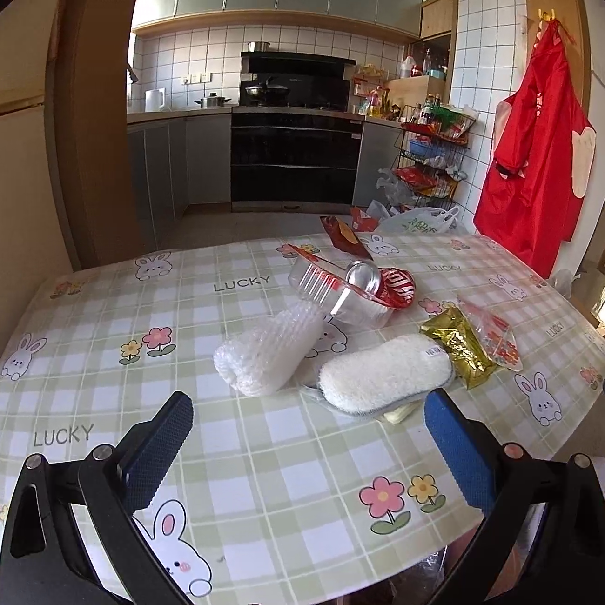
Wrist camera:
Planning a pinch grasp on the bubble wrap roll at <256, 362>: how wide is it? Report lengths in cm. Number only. 6.1
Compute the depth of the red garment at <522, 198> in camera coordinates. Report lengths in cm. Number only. 70.7
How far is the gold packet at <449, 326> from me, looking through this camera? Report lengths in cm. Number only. 36.2
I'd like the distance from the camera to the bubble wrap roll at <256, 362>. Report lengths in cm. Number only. 24.3
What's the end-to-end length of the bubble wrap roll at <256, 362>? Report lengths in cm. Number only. 11.8
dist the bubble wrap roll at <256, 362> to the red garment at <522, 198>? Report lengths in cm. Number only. 99.0
